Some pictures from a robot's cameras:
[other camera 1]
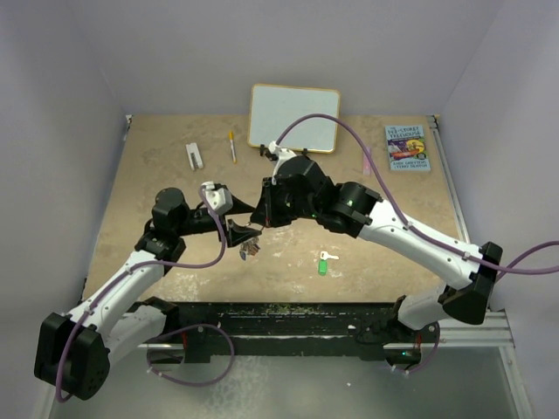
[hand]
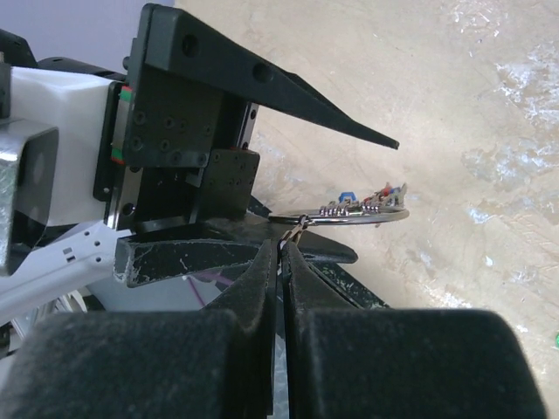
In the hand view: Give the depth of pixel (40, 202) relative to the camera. 11.8 cm
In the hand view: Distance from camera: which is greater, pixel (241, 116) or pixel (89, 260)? Pixel (89, 260)
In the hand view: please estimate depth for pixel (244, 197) 21.7 cm
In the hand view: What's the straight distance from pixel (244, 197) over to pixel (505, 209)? 26.6 cm
